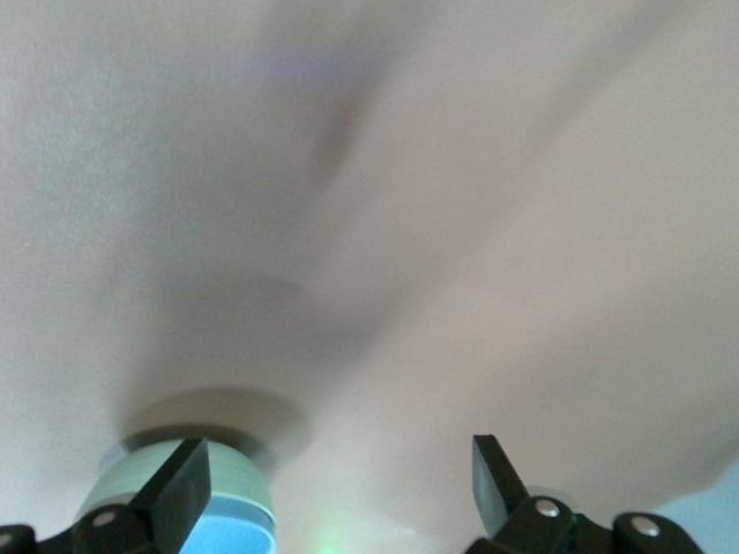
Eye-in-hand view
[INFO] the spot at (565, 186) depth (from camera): 224 mm.
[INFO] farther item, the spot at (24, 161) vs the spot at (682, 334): The spot at (682, 334).
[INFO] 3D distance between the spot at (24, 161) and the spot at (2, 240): 45 mm.
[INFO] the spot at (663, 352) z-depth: 339 mm.
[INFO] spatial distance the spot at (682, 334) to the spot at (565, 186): 190 mm.
